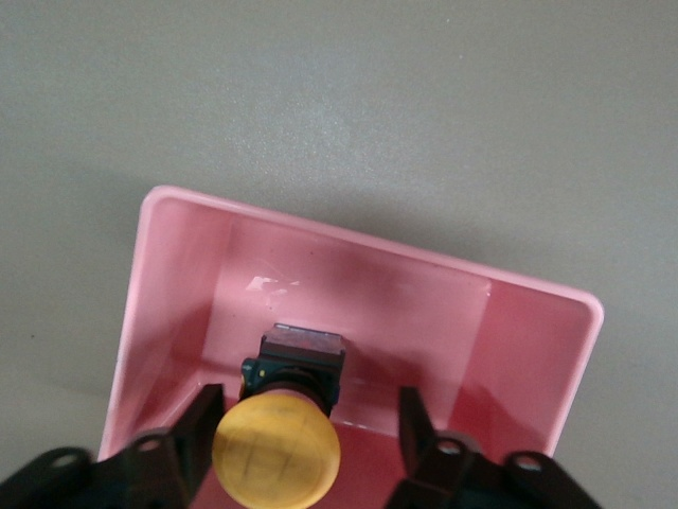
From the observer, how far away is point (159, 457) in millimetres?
108

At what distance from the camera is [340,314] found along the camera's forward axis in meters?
0.196

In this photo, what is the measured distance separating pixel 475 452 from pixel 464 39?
165 mm

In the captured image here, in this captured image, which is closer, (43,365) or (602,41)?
(602,41)

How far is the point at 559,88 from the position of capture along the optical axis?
0.182 metres

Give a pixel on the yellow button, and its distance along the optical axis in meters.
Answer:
[279, 454], 0.119 meters

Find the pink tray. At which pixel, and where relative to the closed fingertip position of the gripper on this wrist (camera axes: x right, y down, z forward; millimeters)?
(171, 276), offset (-49, -53, -21)

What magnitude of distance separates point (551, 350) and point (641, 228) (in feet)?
0.317

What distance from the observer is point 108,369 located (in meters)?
0.201

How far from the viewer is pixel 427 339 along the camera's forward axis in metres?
0.198

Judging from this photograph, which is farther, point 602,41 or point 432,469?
point 602,41

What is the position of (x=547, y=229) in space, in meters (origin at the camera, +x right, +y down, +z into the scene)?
(0.096, -0.012, 0.191)

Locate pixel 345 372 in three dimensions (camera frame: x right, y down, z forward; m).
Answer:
(0.002, 0.057, 0.201)

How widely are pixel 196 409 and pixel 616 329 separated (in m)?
0.193

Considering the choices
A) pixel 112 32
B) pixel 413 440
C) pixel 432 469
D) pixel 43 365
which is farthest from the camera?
pixel 43 365

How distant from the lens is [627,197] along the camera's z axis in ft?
0.621

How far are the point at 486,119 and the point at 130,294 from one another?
0.161m

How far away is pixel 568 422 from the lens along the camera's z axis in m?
0.206

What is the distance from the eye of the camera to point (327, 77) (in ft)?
0.597
